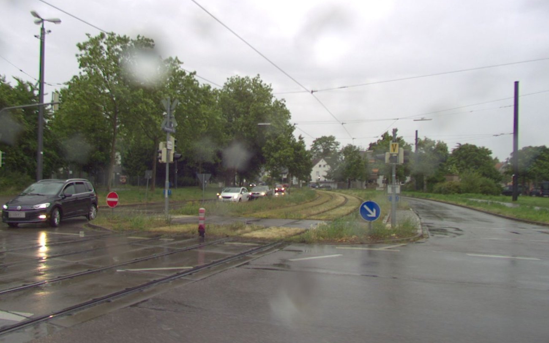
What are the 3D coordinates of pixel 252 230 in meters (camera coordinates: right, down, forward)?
(-0.78, 1.99, 14.68)

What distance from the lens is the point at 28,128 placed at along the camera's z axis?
111 feet

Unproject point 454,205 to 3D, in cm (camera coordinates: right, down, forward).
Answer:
(1625, 304, 4067)

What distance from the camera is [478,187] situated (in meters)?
61.9

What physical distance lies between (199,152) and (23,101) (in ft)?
70.7

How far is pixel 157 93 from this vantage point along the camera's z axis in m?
32.1

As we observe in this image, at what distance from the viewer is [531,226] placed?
69.0ft

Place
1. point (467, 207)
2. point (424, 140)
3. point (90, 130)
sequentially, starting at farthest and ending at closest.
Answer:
point (90, 130), point (467, 207), point (424, 140)

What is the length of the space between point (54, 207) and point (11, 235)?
2307mm

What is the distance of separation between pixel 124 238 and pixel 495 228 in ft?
50.0

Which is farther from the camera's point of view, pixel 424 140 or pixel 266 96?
pixel 266 96

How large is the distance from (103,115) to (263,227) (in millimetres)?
22091

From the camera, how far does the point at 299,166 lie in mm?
42394

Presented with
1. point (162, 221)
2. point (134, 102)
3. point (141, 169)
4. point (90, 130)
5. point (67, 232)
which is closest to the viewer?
point (67, 232)

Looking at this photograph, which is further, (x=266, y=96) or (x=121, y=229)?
(x=266, y=96)

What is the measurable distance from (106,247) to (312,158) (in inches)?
1416

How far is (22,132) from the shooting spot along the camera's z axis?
33907 millimetres

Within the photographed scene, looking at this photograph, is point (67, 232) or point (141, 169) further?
point (141, 169)

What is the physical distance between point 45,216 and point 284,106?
4590 cm

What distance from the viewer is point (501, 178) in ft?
219

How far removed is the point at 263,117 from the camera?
54.6m

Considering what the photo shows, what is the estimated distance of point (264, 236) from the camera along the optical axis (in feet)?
42.3

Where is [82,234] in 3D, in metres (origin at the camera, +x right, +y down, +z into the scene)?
(-6.00, 1.91, 12.56)
